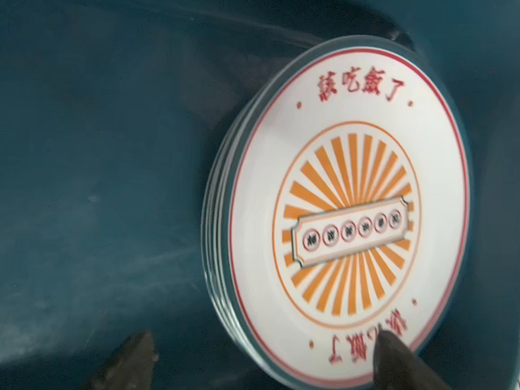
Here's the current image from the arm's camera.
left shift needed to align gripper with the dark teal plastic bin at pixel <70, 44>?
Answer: yes
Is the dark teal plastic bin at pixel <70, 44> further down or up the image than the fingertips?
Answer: up
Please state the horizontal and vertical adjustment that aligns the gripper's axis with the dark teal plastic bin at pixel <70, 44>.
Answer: 8.7 centimeters to the left; 7.6 centimeters up
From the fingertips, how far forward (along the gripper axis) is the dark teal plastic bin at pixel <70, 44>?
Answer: about 9.1 centimeters
